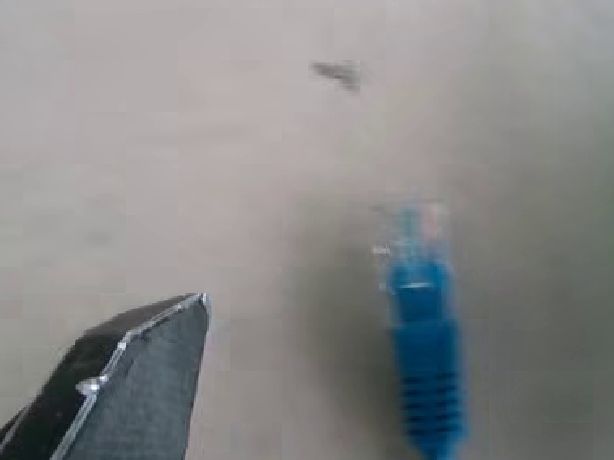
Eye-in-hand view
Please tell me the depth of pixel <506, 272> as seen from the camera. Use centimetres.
12.0 centimetres

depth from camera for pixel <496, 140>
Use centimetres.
12.9 centimetres

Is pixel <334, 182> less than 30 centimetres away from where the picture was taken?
yes

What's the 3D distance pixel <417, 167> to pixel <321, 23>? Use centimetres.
3.8 centimetres

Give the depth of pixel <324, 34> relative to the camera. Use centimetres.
13.6 centimetres

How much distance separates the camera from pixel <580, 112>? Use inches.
5.1 inches

